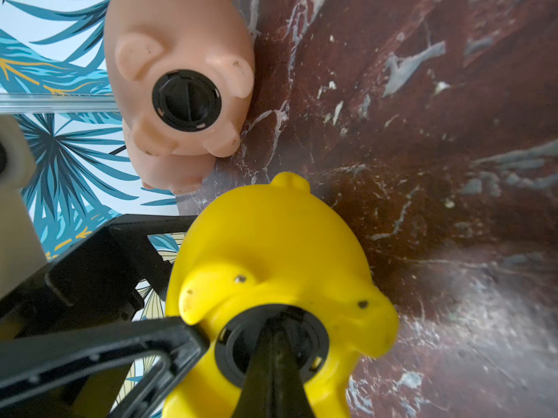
Input: How far from the camera would you say the black plug at (x=232, y=347) is?
Options: 88 millimetres | 250 millimetres | 148 millimetres
Output: 88 millimetres
Input: Not the pixel distance, the real one: how far is the yellow piggy bank at (x=268, y=253) from the black plug at (x=232, y=347)?
Options: 36 millimetres | 21 millimetres
Output: 36 millimetres
Input: Pixel (x=110, y=54) closer than pixel (x=545, y=51)?
Options: Yes | No
Output: No
Input: Measure how far pixel (x=477, y=318) and pixel (x=110, y=54) are from each other.
Options: 404 millimetres | 227 millimetres | 128 millimetres
Output: 227 millimetres
